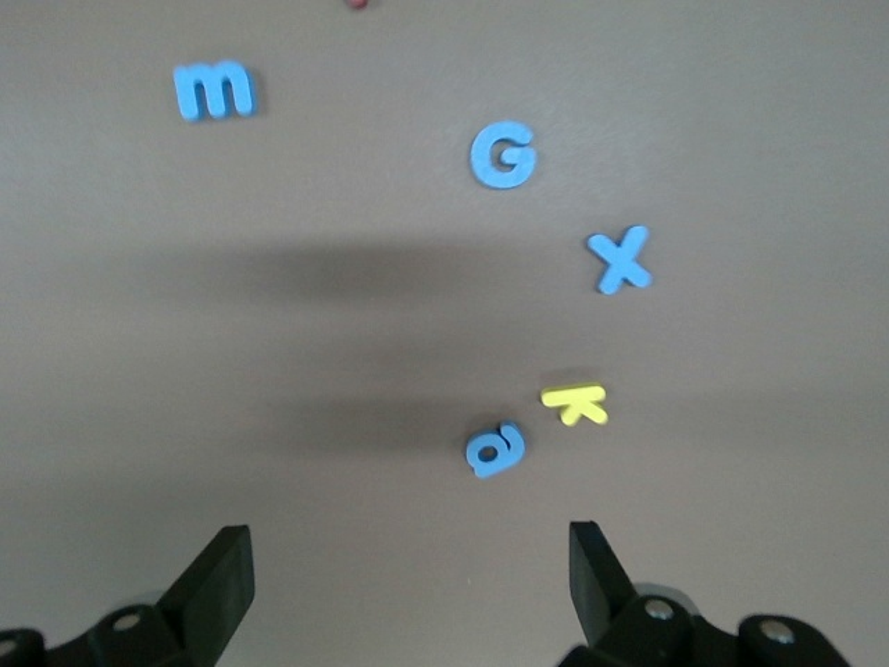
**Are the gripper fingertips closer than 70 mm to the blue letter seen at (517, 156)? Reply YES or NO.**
NO

